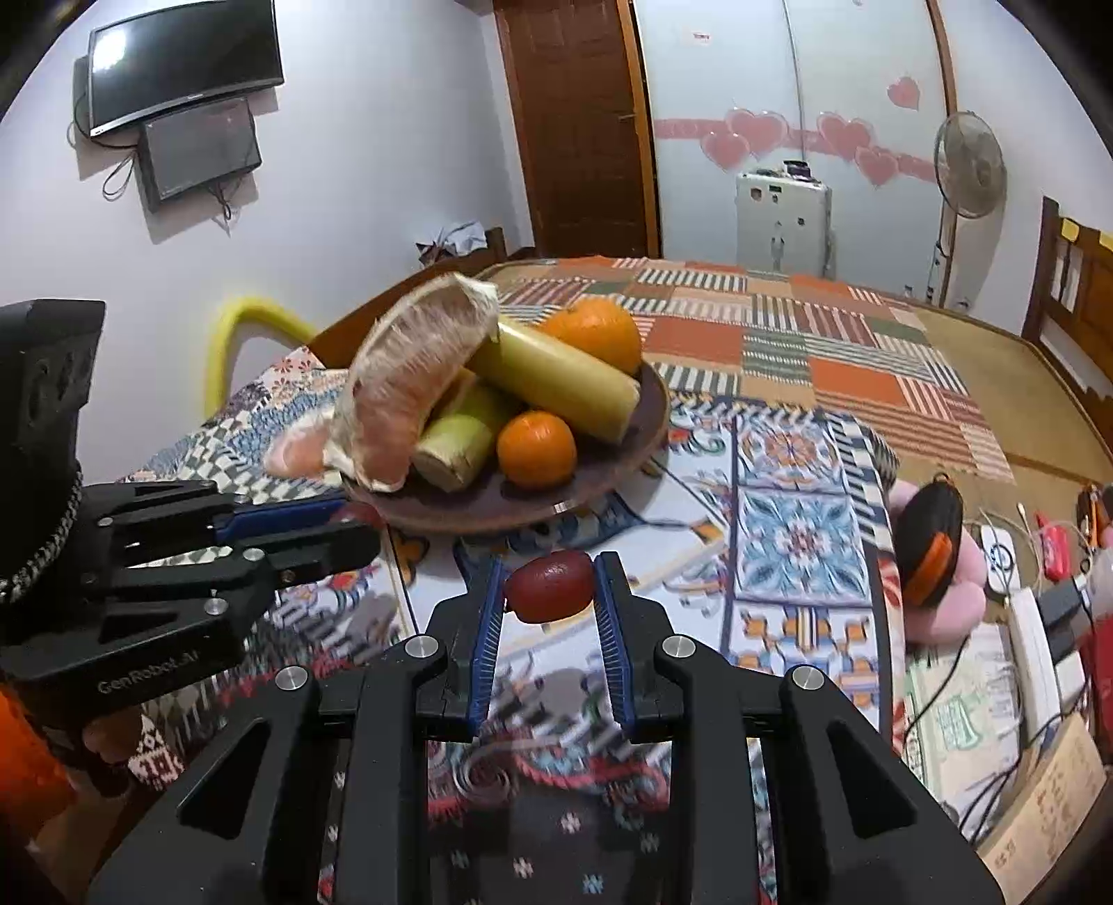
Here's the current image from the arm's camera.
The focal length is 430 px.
> Is the measured width of the small orange at (535, 447) below 70mm? True or false?
true
> How do I get the brown plate at (492, 504) to the location of the small orange at (535, 447)? Answer in camera directions: left/right, up/down, forward/back.
right by 20mm; up by 26mm; back by 12mm
